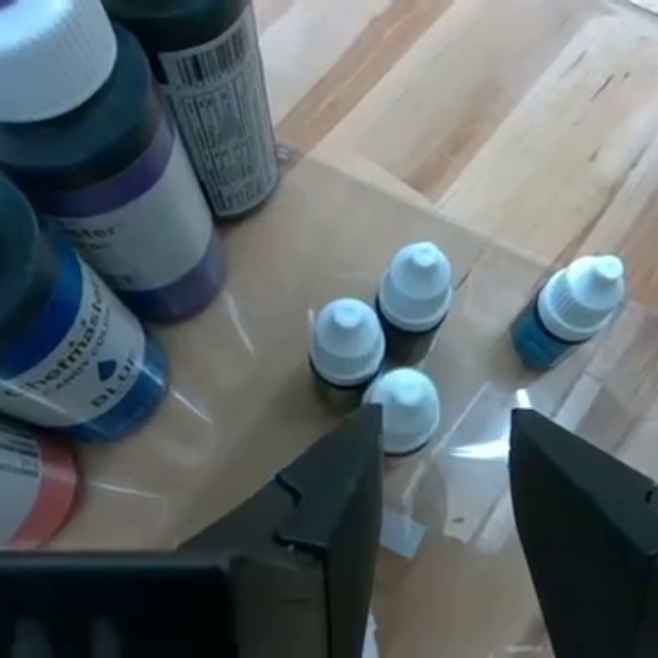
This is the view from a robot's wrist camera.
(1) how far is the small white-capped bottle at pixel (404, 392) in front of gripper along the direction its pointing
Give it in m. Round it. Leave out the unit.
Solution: 0.02
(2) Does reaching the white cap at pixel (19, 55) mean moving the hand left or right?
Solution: left
